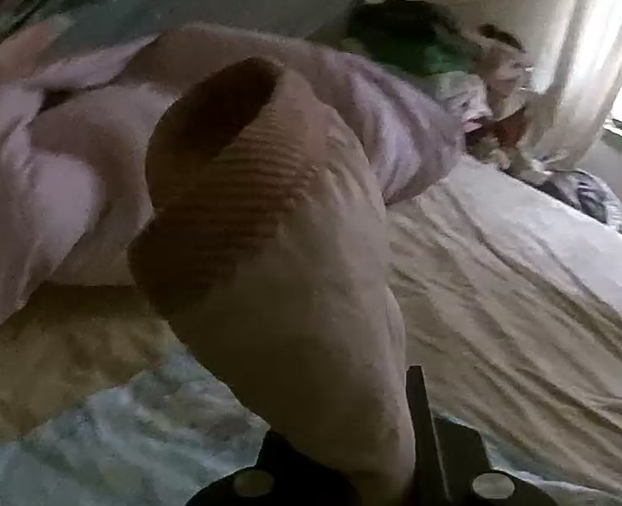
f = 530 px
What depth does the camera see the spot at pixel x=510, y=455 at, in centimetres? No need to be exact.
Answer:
Estimated at 51 cm.
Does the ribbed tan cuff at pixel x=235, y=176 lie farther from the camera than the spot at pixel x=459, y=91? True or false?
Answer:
false
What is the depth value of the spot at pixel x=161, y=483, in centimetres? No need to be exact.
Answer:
Depth: 40 cm.
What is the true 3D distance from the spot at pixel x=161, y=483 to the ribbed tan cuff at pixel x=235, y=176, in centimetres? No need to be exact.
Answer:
41 cm or so.
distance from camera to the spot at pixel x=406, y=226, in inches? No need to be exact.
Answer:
Approximately 40 in.
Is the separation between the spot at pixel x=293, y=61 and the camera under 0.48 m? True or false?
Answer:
false
